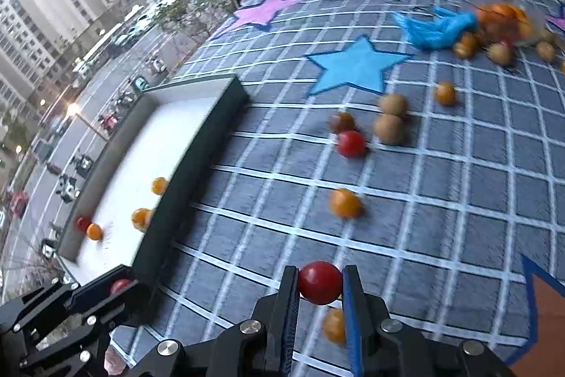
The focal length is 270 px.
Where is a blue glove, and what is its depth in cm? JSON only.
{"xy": [440, 33], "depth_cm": 23.8}
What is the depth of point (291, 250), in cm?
19.9
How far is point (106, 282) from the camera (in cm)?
14.2
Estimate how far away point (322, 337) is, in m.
0.164
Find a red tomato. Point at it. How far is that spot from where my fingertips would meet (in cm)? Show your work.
Where the fingertips would meet: at (321, 281), depth ≈ 12.9 cm
Red tomato: at (319, 280), depth ≈ 11.2 cm
Forward = object depth - fingertip depth = 11.2 - 12.9 = -1.7 cm
Right of the fingertips ≈ -0.1 cm
Down from the fingertips ≈ -0.5 cm
Distance = √(forward² + right² + down²) = √((-1.7)² + (-0.1)² + (-0.5)²) = 1.8 cm
